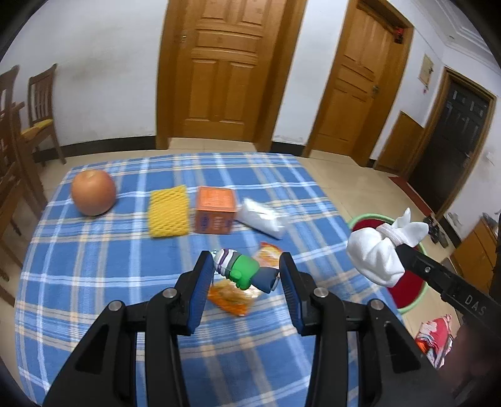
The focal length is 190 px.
If a hook dragged the blue plaid cloth at (100,271) horizontally until it lined up with the picture's centre, would it move right or left? -> Right.
Poking the blue plaid cloth at (100,271) so it moves toward the image's vertical centre line: right or left side? -> Left.
